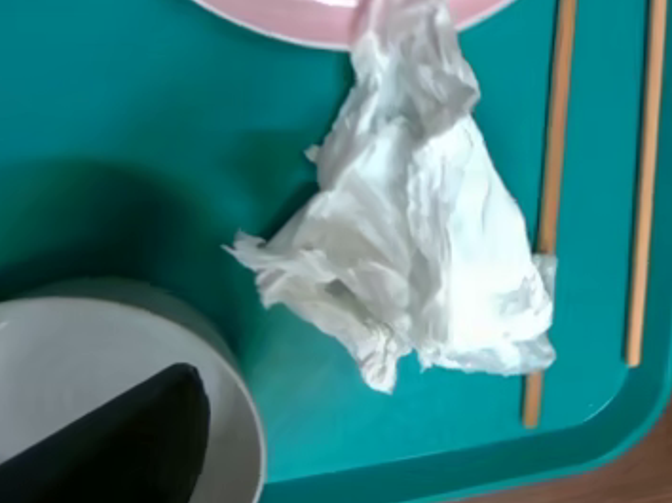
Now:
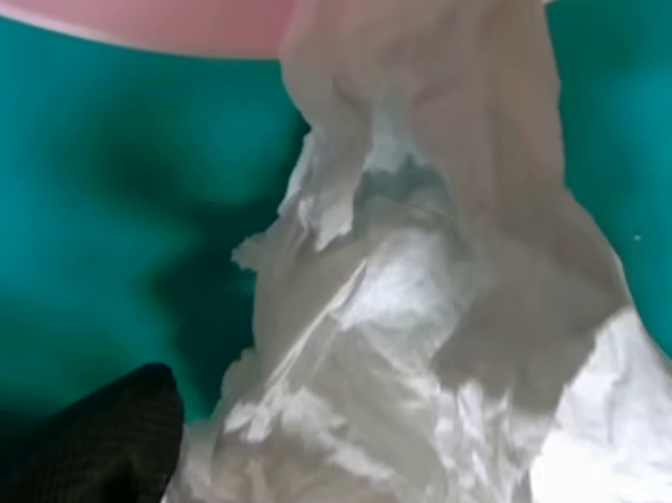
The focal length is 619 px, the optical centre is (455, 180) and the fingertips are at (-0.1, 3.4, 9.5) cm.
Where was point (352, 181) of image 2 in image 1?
[372, 109]
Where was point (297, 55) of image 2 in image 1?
[361, 47]
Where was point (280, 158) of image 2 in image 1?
[321, 108]
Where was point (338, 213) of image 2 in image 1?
[365, 121]
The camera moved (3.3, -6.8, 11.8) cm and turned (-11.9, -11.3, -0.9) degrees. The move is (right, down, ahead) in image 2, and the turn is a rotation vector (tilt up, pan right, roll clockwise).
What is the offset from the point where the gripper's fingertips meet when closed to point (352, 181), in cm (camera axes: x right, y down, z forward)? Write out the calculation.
Match in image 1: (372, 109)
Lens distortion: small
With the camera's turn undone = (372, 109) rotated by (11.9, 11.3, 0.9) degrees = (496, -26)
Shift in y = -26 - 181 = -207 px
Pixels from centre = -26 - 180 = -206 px
Depth = (focal length * move down - pixels from centre * move ahead) / shift = (619 * (-6.8) - (-206) * 11.8) / (-207) = (-4209.2 - (-2430.8)) / (-207) = -1778.4 / (-207) = 8.6 cm
Right of the camera = (x - centre x) * depth / focal length = (352 - 455) * 8.6 / 619 = -1.4 cm
Down from the camera = (y - centre y) * depth / focal length = (181 - 180) * 8.6 / 619 = 0.0 cm
From the fingertips = (right, down, depth) - fingertips = (-1.4, 0.0, 8.6) - (-0.1, 3.4, 9.5) = (-1.3, -3.4, -0.9) cm
If I closed now, would that point be between the fingertips? no
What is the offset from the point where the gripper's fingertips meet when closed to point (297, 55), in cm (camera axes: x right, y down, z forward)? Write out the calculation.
Match in image 1: (361, 47)
Lens distortion: small
With the camera's turn undone = (361, 47) rotated by (11.9, 11.3, 0.9) degrees = (485, -95)
Shift in x = 485 - 297 = 188 px
Pixels from centre = 485 - 455 = 30 px
Depth = (focal length * move right - pixels from centre * move ahead) / shift = (619 * 3.3 - 30 * 11.8) / 188 = (2042.7 - 354) / 188 = 1688.7 / 188 = 9.0 cm
Right of the camera = (x - centre x) * depth / focal length = (297 - 455) * 9.0 / 619 = -2.3 cm
Down from the camera = (y - centre y) * depth / focal length = (55 - 180) * 9.0 / 619 = -1.8 cm
From the fingertips = (right, down, depth) - fingertips = (-2.3, -1.8, 9.0) - (-0.1, 3.4, 9.5) = (-2.2, -5.2, -0.5) cm
If I closed now, would that point be between the fingertips? no
